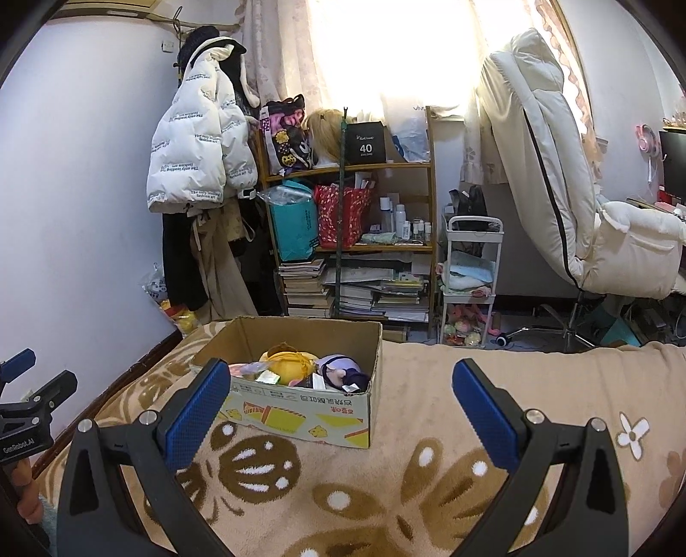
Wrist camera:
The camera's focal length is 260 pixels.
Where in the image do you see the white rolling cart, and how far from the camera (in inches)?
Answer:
(469, 274), 34.6 inches
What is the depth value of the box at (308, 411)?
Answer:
roughly 10.9 inches
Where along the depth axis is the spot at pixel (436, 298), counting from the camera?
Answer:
roughly 44.0 inches
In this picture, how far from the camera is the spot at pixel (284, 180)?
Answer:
roughly 39.9 inches
